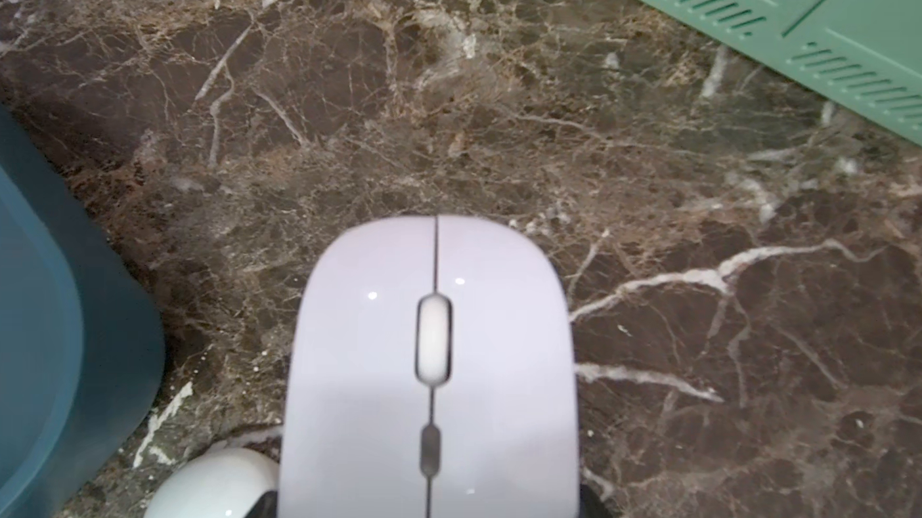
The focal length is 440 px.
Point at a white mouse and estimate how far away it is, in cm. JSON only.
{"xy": [428, 488], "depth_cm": 8.0}
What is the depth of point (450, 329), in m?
0.09
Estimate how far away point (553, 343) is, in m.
0.09
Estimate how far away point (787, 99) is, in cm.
20.5
